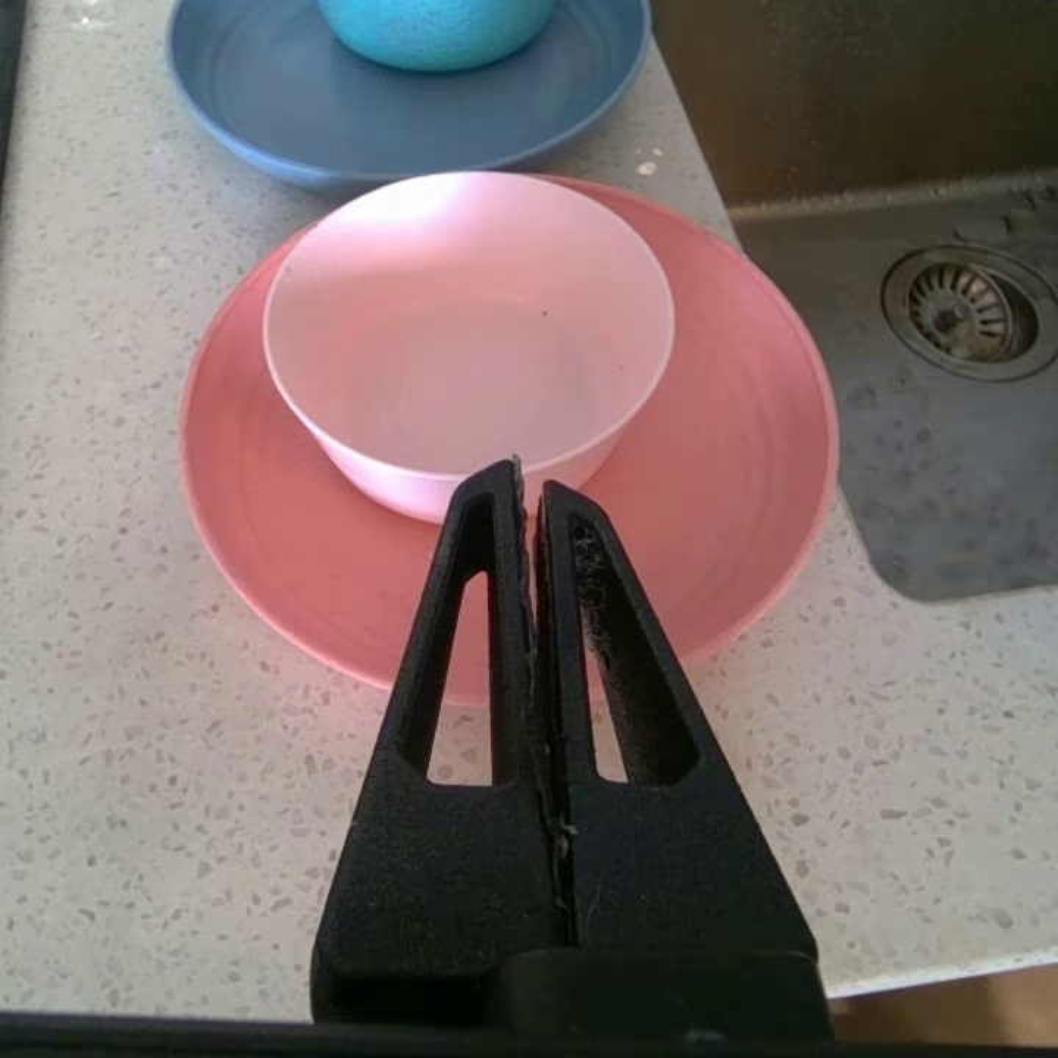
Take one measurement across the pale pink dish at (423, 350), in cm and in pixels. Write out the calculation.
Actual size: about 11.5 cm
Edge pixels: (275, 387), (670, 289)
Size in pixels = sqrt((670 - 275)^2 + (387 - 289)^2) = 407 px
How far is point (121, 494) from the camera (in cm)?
29.4
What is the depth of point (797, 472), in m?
0.27
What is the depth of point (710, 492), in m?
0.27
